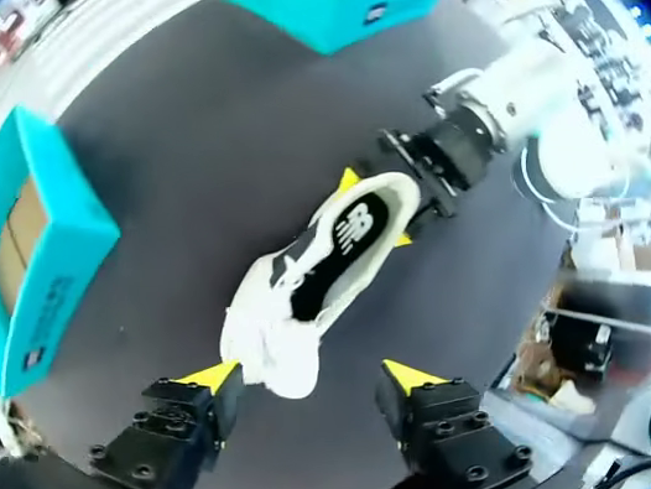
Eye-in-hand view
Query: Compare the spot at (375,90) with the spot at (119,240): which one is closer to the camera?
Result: The spot at (119,240).
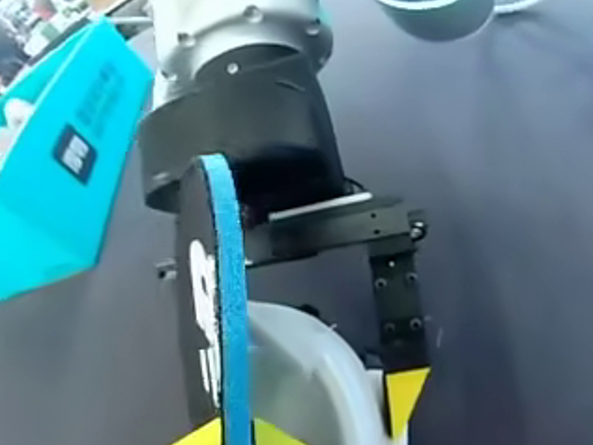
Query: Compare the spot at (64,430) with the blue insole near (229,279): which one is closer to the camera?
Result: The blue insole near (229,279).
